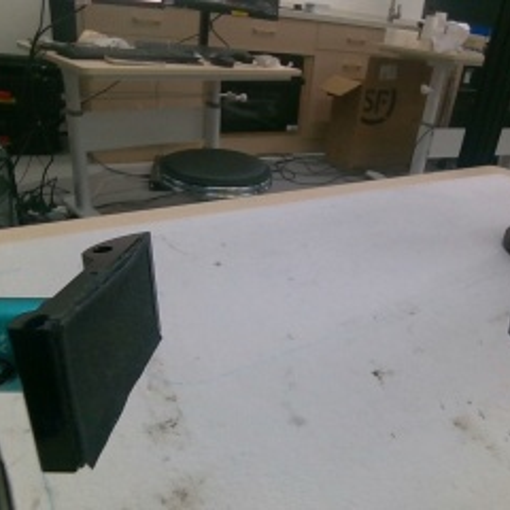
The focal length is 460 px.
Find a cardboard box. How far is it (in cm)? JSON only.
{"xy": [379, 103], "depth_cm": 267.5}
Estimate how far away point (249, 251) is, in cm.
38.7
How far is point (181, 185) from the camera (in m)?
1.220
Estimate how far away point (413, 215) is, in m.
0.504
